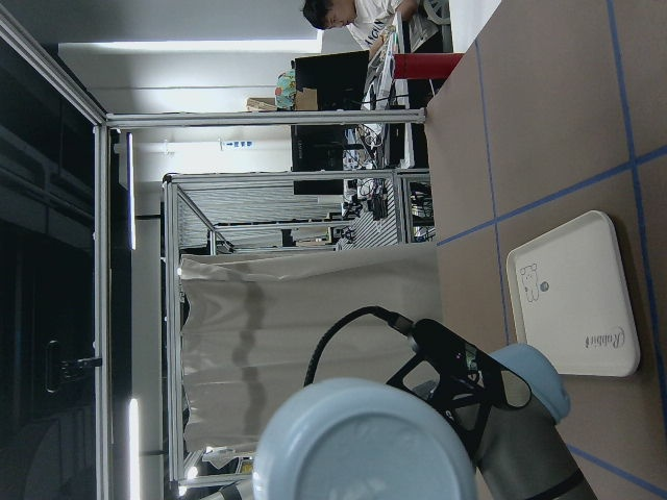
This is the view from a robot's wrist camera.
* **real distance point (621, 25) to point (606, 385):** 47.3 centimetres
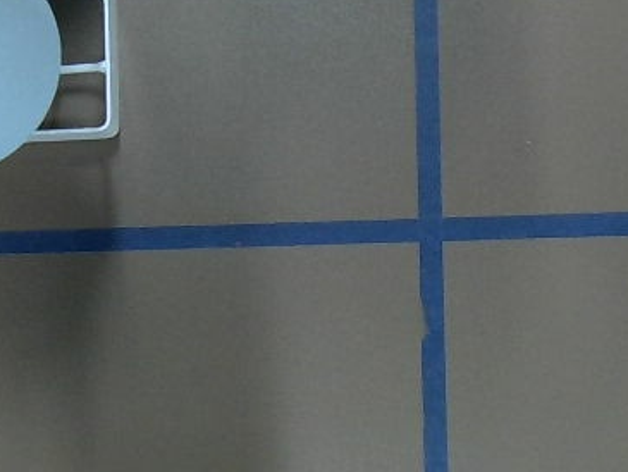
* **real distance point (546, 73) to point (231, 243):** 15.0 centimetres
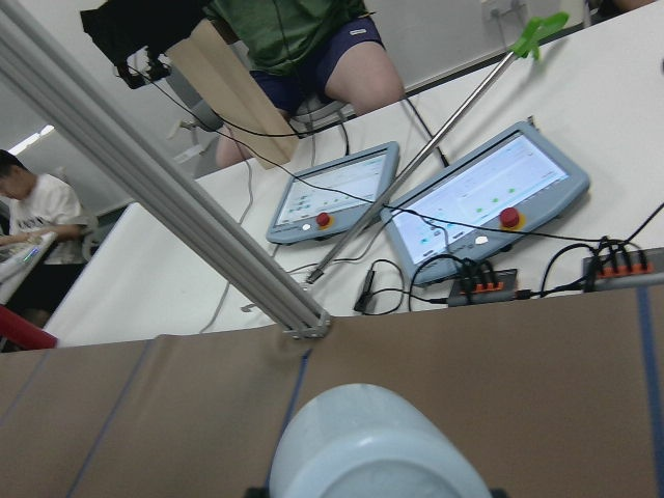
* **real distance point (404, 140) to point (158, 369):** 68.2 centimetres
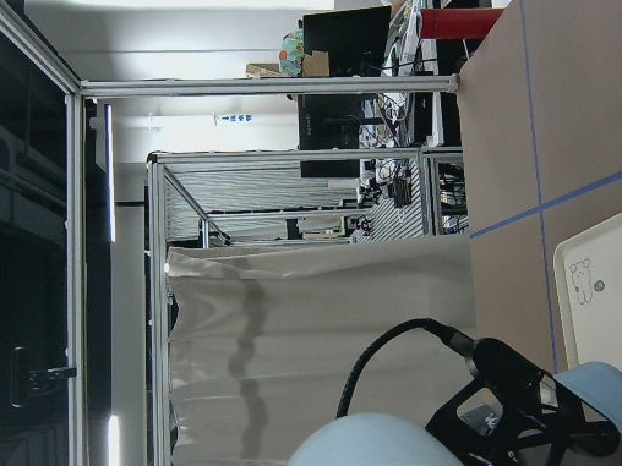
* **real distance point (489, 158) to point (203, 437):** 126.4 centimetres
